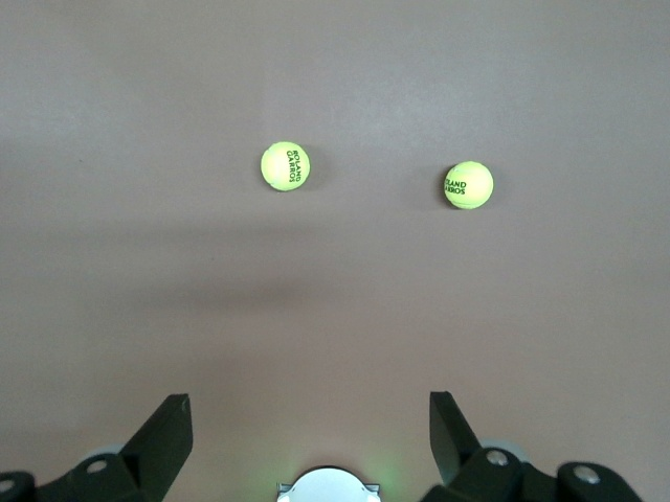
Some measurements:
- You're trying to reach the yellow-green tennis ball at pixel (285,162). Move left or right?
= left
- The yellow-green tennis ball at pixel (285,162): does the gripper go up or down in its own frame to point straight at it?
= up
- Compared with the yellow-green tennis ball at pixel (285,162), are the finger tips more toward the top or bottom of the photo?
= bottom
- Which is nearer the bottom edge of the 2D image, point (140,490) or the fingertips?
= point (140,490)
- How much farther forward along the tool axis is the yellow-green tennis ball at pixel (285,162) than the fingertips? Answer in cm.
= 41.4
